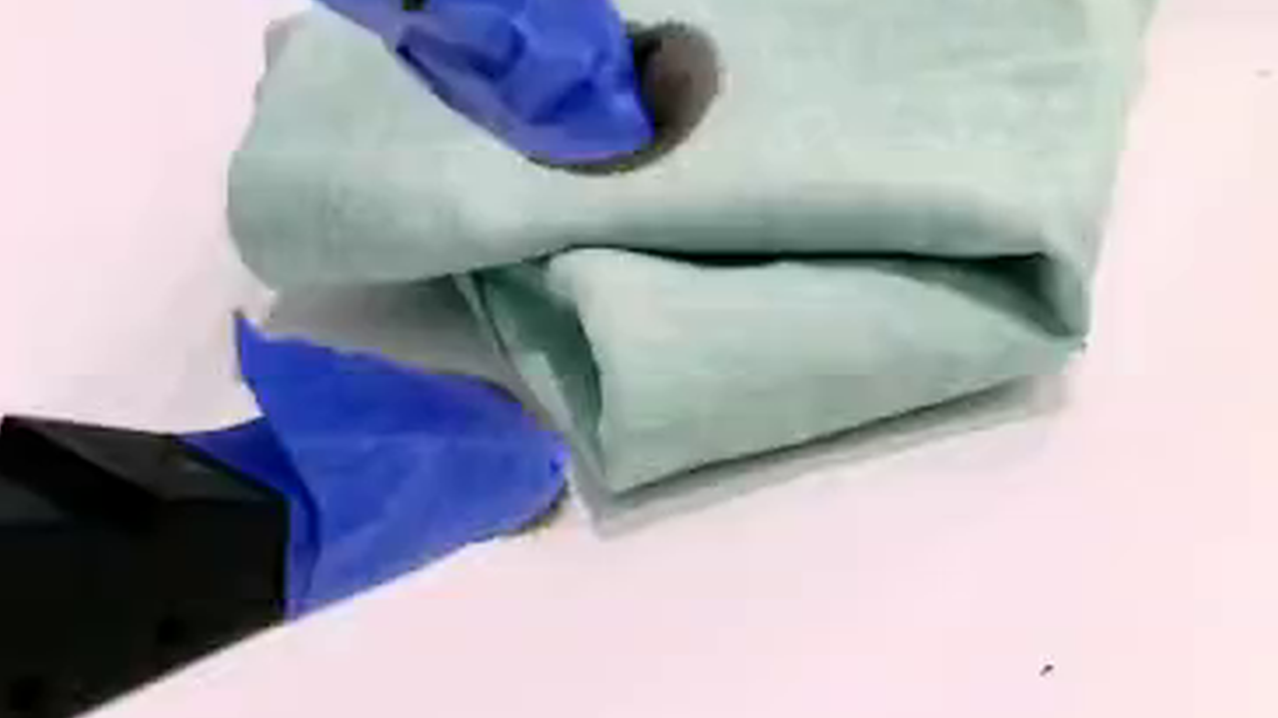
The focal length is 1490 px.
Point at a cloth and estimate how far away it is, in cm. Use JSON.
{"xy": [863, 243], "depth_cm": 18.0}
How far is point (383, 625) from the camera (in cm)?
16.5
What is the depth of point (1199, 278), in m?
0.194
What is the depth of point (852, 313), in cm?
17.4
